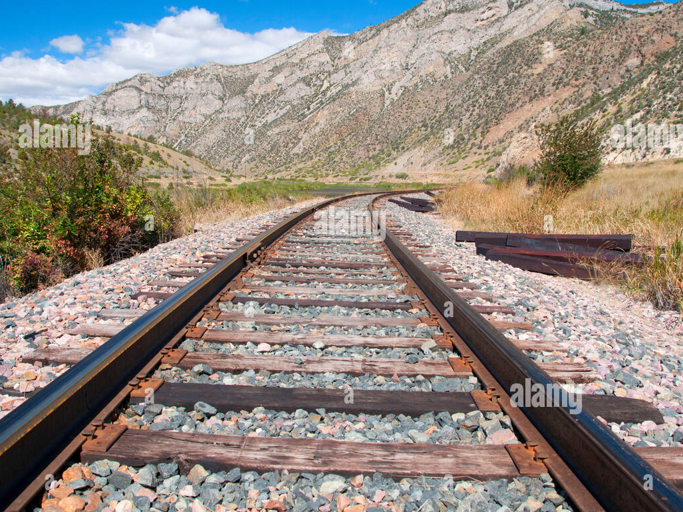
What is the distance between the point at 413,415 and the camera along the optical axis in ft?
8.07

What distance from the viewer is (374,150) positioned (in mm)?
74199

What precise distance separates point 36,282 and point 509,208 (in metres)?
9.06

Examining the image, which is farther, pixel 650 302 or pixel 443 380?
pixel 650 302

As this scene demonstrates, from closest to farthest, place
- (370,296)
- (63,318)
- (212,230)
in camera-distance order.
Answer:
(63,318)
(370,296)
(212,230)

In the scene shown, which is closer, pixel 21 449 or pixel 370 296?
pixel 21 449

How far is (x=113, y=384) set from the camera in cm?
260

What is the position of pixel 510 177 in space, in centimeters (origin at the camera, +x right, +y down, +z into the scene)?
(719, -335, 2031)

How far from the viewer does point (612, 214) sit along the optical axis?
28.5 ft

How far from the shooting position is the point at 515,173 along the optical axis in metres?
20.2

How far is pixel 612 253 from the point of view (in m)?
6.65

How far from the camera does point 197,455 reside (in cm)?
202

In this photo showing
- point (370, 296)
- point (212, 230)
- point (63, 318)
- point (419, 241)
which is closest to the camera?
point (63, 318)

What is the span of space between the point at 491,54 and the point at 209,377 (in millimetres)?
83428

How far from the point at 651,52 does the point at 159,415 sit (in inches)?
2475

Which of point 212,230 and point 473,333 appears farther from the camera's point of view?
point 212,230

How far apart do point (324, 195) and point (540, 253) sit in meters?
21.5

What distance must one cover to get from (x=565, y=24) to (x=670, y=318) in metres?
75.9

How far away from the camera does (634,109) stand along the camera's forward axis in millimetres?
36430

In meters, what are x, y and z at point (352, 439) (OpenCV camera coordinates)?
(0.05, 0.85, 2.23)

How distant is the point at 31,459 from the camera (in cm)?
191

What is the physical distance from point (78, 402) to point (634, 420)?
2.71 metres

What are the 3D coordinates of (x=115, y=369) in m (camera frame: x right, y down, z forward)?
(-1.22, 0.61, 2.62)
